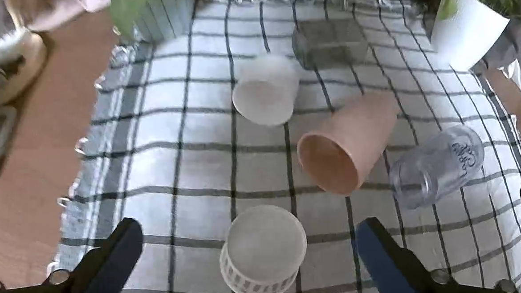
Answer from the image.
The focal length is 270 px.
Prompt: Is the patterned cup at (x=262, y=254) located up or down from the white cup at (x=266, y=94), as seen in the picture? Format: JSON
Response: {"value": "down"}

Prompt: Looking at the white cup at (x=266, y=94), would the patterned cup at (x=262, y=254) have to come closer to the camera or go farther from it to end up there? Format: JSON
Response: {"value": "farther"}

Prompt: Take the patterned cup at (x=262, y=254) as the reference point: in the frame, is the checked cloth at (x=171, y=125) up or down from it? Format: JSON
Response: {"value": "up"}

